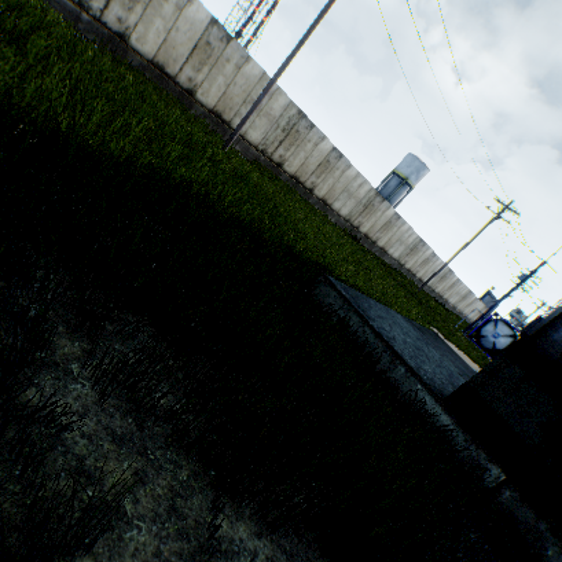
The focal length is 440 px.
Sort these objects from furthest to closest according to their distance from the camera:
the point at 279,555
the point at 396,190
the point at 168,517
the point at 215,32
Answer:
1. the point at 396,190
2. the point at 215,32
3. the point at 279,555
4. the point at 168,517

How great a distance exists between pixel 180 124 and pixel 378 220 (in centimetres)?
2513

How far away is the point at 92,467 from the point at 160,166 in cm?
551

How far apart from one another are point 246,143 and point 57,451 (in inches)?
896

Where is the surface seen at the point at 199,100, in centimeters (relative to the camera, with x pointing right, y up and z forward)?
(-379, 808, 2049)

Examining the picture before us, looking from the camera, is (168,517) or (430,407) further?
(430,407)

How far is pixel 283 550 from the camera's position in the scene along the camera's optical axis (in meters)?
2.85

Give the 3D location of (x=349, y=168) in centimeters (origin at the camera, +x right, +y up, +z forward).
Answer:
(425, 712, 2965)

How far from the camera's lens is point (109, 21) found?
16.4 metres

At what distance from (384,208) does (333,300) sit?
2820 cm

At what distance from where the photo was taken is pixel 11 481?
191 centimetres

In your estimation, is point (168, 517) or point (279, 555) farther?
point (279, 555)

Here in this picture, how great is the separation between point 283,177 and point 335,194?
5256 millimetres

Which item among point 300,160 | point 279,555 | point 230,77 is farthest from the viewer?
point 300,160

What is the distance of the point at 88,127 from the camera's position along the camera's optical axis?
6.10 metres

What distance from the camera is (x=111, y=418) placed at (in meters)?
2.68

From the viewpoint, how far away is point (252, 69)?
21031 mm

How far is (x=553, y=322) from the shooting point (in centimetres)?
689

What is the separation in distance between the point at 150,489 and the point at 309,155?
85.0ft

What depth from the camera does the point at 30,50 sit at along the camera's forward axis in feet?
24.0

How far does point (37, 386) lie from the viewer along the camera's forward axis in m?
2.46

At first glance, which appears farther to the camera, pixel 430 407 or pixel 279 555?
pixel 430 407

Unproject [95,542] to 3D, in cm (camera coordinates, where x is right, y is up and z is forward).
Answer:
(-86, -121, 187)
